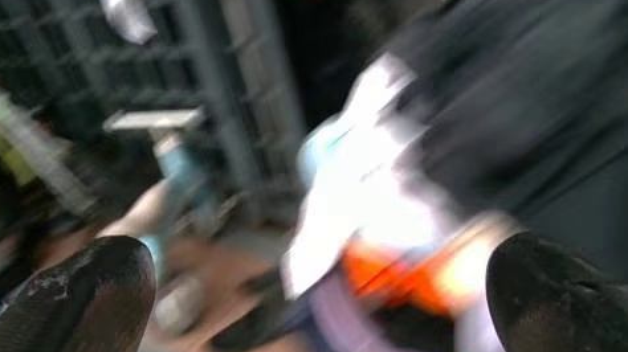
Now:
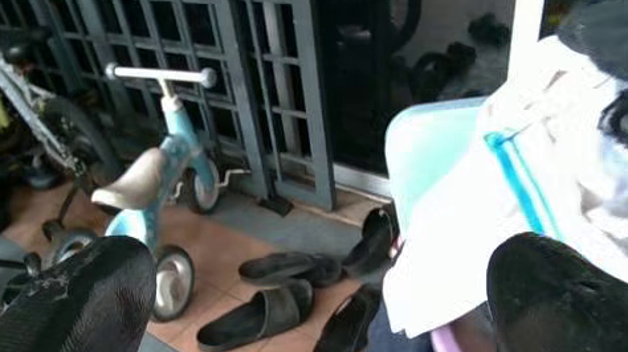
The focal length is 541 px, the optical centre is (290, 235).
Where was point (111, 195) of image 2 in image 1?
[122, 226]
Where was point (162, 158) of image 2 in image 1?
[165, 190]
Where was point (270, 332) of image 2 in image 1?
[269, 339]
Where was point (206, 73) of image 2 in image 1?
[194, 115]
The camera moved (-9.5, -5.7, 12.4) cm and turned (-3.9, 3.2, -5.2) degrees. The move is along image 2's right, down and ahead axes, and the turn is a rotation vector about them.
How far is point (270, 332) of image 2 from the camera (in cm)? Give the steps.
Same point in image 1: (269, 339)
Lens distortion: small
With the camera's turn undone = (269, 339) rotated by (3.9, -3.2, 5.2) degrees = (231, 298)
Disparity in x = 231 - 270 = -39 px
Pixels from centre = 231 - 290 = -59 px
Depth = (focal length · move right - pixels from centre · move ahead) / disparity = (541 · (-9.5) - (-59) · 12.4) / (-39) = (-5139.5 - (-731.6)) / (-39) = -4407.9 / (-39) = 113.0 cm
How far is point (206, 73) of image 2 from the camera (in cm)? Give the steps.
Same point in image 1: (194, 115)
Lens distortion: small
With the camera's turn undone = (194, 115) rotated by (3.9, -3.2, 5.2) degrees = (174, 64)
Disparity in x = 174 - 206 = -32 px
Pixels from centre = 174 - 290 = -116 px
Depth = (focal length · move right - pixels from centre · move ahead) / disparity = (541 · (-9.5) - (-116) · 12.4) / (-32) = (-5139.5 - (-1438.4)) / (-32) = -3701.1 / (-32) = 115.7 cm
